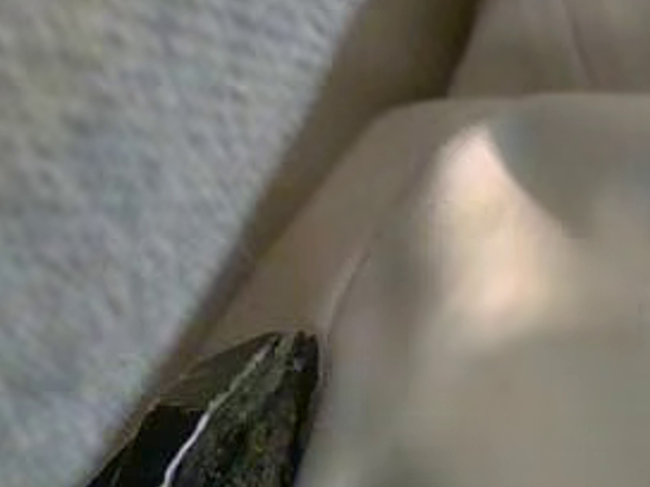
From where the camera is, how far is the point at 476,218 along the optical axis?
0.115 m

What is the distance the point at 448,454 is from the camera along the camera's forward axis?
3.92 inches

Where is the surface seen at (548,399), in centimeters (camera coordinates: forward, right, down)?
(10.4, 2.4, 1.7)

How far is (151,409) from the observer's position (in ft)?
0.297

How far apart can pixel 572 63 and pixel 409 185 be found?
3.9cm

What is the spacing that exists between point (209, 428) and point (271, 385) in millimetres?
13

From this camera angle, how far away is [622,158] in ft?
0.380

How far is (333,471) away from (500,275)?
29mm

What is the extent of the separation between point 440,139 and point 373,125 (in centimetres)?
1.7

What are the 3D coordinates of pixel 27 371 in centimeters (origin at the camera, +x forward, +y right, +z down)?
(7.1, -2.1, 0.9)

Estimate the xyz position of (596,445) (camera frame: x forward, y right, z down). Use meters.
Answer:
(0.101, 0.028, 0.021)

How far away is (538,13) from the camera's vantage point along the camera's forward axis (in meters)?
0.148

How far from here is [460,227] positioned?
11.4 cm

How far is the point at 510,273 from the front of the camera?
0.366 feet

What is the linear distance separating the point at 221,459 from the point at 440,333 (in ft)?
0.102

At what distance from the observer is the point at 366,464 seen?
100 millimetres

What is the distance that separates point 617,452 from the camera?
100mm
